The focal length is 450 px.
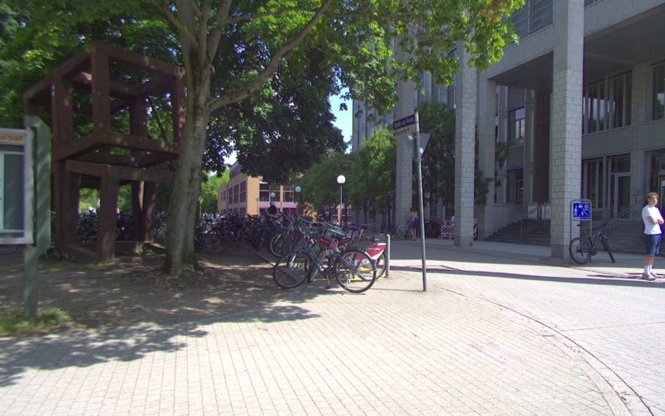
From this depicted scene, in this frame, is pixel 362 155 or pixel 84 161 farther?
pixel 362 155

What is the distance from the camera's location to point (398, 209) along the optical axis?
2407cm

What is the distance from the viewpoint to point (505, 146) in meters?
27.7

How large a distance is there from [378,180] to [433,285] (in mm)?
23985

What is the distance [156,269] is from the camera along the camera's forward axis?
8243 millimetres

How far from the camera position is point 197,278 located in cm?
763

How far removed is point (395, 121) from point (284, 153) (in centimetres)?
919

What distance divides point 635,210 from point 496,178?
811cm

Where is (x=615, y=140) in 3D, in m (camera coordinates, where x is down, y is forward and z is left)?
(-3.44, 23.64, -15.14)

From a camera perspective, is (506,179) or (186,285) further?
(506,179)

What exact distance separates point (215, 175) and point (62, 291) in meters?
12.4

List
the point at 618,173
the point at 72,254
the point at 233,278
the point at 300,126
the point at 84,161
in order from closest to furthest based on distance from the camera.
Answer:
the point at 233,278 → the point at 72,254 → the point at 84,161 → the point at 300,126 → the point at 618,173

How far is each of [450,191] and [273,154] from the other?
1122cm

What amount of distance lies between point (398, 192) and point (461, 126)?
20.2ft

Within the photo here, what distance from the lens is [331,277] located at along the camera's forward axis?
758 centimetres

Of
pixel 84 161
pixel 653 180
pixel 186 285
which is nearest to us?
pixel 186 285

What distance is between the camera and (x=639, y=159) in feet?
73.6

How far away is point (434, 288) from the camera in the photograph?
773cm

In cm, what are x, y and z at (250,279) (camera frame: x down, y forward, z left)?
(124, 817, 148)

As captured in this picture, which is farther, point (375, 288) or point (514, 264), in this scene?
point (514, 264)

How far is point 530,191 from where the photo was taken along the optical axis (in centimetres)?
3010

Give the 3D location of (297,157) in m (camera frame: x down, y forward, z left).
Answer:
(-1.93, 17.95, 1.36)

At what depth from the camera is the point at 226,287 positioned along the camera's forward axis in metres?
7.46
